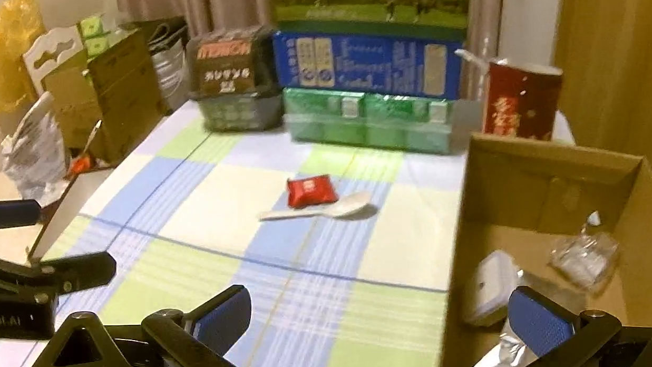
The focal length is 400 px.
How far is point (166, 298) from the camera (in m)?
0.413
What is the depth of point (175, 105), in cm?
157.7
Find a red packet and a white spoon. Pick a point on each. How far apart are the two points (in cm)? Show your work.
Red packet: at (312, 190), depth ≈ 52.8 cm
White spoon: at (350, 204), depth ≈ 51.5 cm
Gap across the image ≈ 5.6 cm
Depth gap = 52.8 − 51.5 = 1.3 cm
Total distance = √(gap across the image² + depth gap²) = √(5.6² + 1.3²) = 5.7 cm
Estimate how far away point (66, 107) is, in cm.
101.4
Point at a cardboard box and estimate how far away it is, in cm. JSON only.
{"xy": [312, 61], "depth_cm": 56.4}
